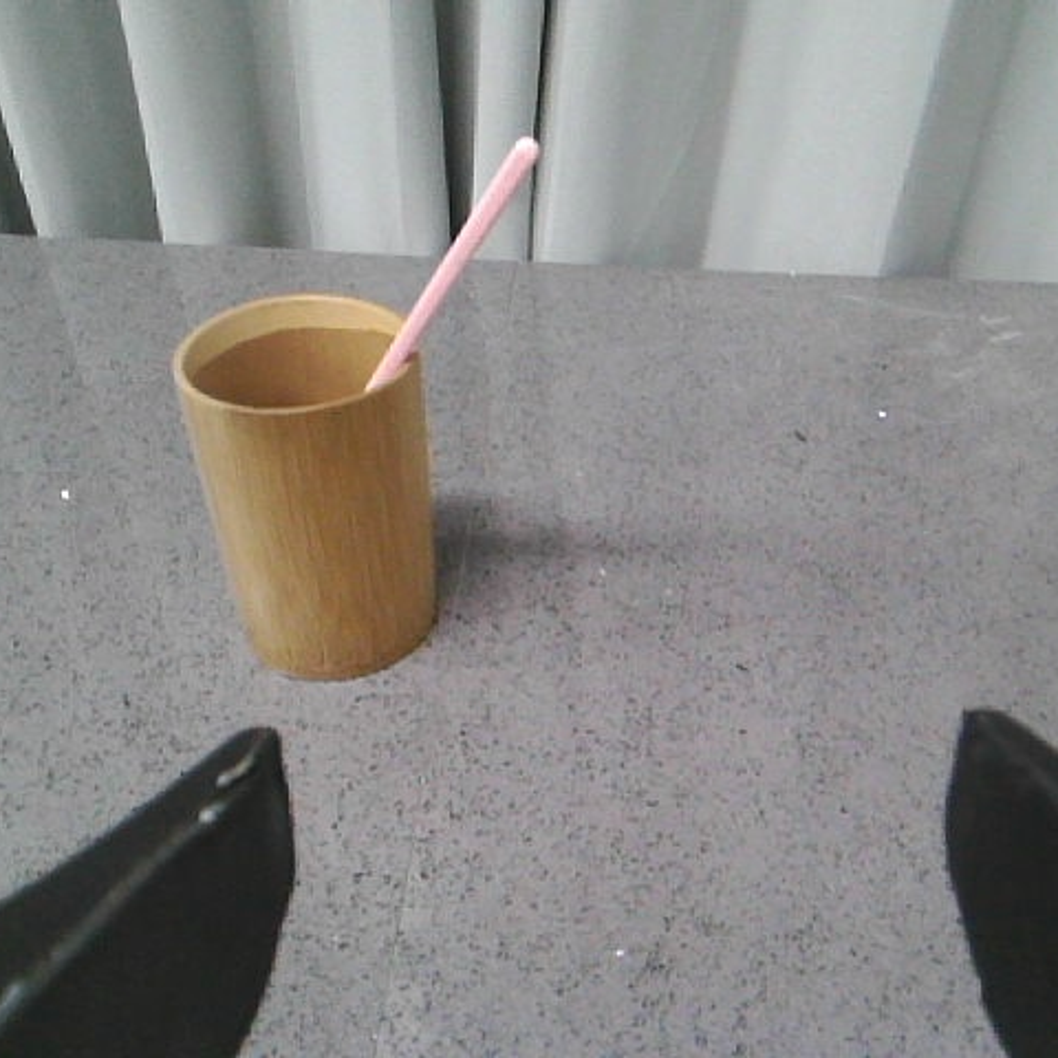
- Width across the bamboo holder, please.
(A) 7.8 cm (B) 1.8 cm (C) 3.8 cm (D) 16.4 cm
- (A)
- What size is the bamboo holder along its longest edge?
(A) 7.4 cm (B) 3.8 cm (C) 14.6 cm (D) 1.9 cm
- (C)
